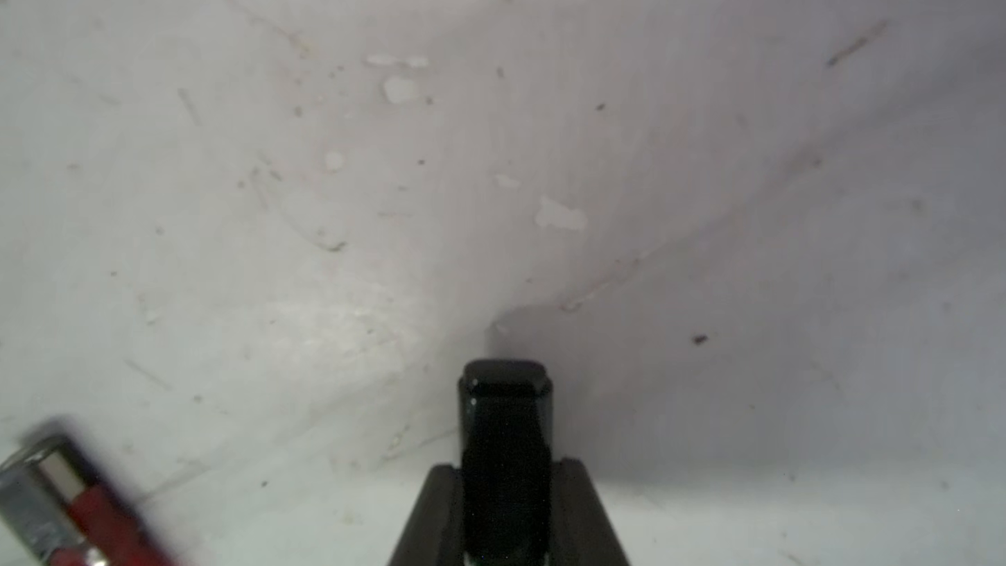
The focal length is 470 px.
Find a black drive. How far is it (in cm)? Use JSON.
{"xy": [505, 435], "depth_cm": 8.3}
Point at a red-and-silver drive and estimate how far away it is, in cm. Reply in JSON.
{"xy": [81, 529], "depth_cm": 11.0}
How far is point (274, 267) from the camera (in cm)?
9.5
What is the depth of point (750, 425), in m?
0.095
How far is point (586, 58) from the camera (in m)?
0.079
